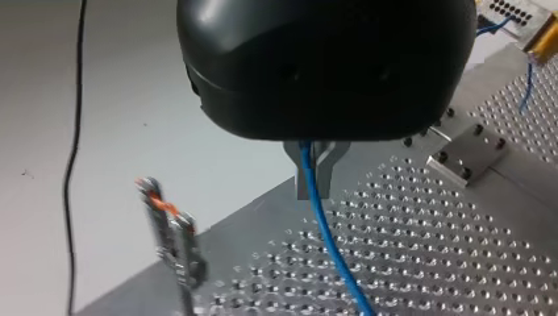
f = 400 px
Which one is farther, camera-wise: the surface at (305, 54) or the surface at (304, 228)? surface at (304, 228)
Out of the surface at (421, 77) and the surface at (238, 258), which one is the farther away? surface at (238, 258)
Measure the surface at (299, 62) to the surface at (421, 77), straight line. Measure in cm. 2.4
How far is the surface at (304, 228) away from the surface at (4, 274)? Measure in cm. 92.0
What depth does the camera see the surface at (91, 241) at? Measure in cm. 106.3
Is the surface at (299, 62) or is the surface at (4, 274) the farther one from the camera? surface at (4, 274)
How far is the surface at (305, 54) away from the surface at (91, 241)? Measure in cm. 113.3
